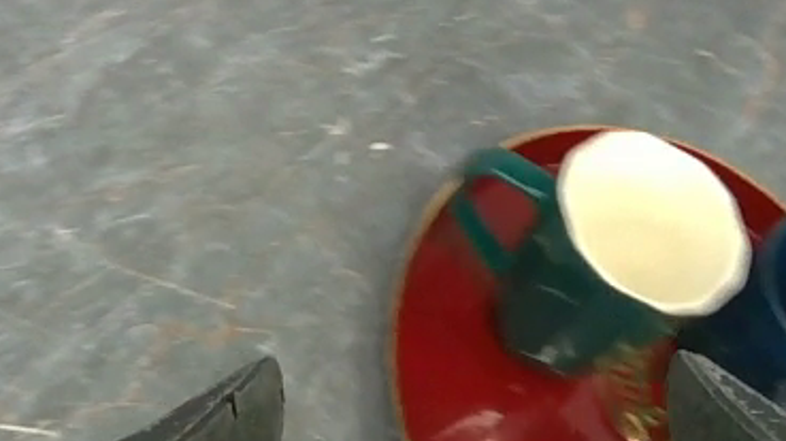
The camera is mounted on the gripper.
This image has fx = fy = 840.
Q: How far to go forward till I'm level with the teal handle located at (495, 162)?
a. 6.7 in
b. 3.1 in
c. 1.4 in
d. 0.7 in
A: a.
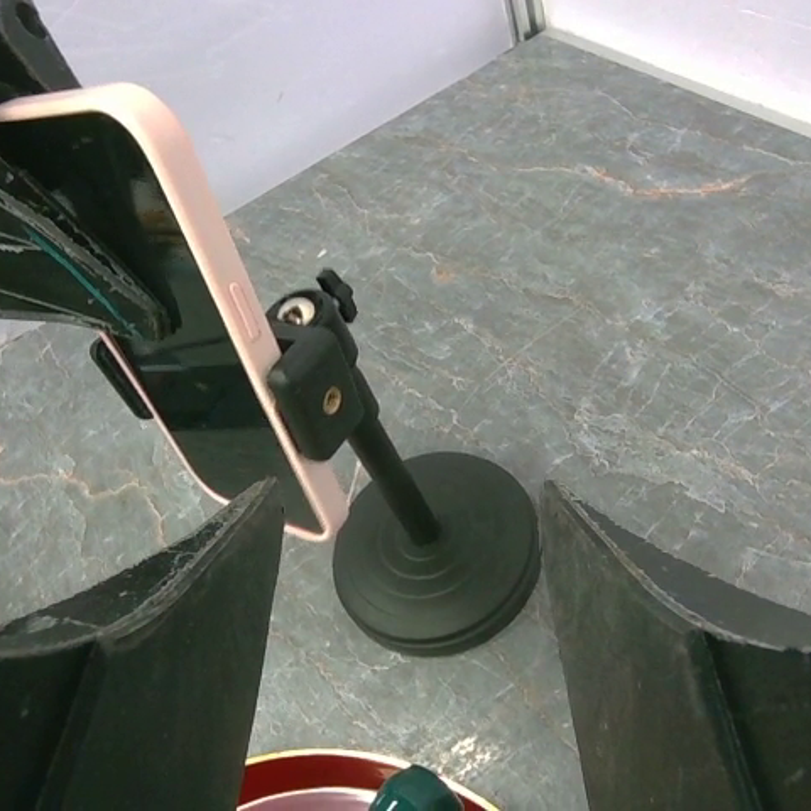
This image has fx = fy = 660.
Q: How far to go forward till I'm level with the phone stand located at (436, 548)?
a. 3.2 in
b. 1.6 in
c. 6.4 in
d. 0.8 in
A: a.
